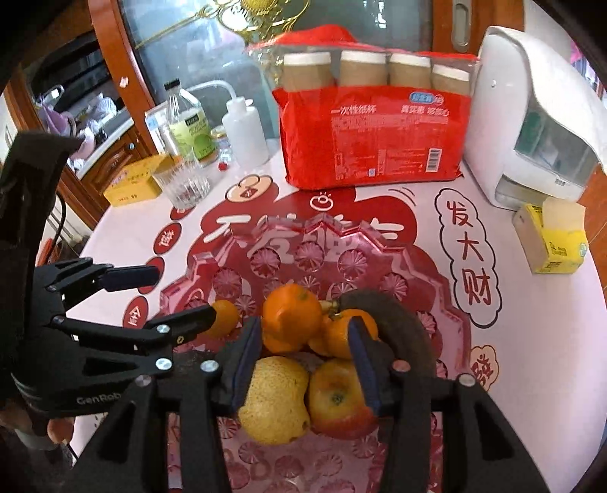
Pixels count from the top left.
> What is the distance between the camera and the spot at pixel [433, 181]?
0.321 meters
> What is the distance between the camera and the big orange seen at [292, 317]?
0.149 meters
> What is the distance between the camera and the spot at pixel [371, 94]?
0.207 meters
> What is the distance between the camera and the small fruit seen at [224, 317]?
0.190 meters
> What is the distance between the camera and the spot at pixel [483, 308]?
0.208 meters
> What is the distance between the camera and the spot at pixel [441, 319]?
0.158 meters
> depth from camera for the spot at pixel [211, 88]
0.359 meters
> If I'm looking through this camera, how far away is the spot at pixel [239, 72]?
0.342 meters
